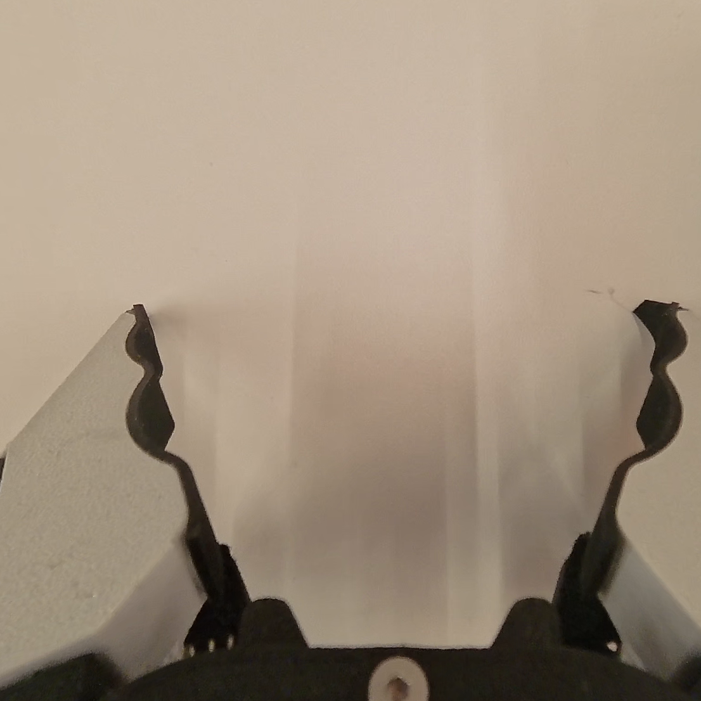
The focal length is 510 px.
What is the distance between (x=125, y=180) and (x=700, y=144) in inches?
6.66

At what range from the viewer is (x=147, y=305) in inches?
5.96

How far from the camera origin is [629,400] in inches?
5.12

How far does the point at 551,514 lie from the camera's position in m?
0.129

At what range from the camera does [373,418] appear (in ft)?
0.455

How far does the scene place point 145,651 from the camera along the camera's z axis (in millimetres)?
67

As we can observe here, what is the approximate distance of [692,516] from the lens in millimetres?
67

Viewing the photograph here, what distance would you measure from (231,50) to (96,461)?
134mm

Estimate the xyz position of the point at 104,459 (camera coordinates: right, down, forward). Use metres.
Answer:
(-0.037, 0.017, 0.084)

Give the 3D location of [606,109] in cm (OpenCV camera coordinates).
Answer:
(7.7, -7.2, 14.2)

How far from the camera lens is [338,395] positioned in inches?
5.54

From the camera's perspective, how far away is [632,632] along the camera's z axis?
0.066 m

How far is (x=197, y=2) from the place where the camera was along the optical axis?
0.164 meters

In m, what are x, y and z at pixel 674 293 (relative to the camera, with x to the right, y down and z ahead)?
(0.091, -0.016, 0.132)
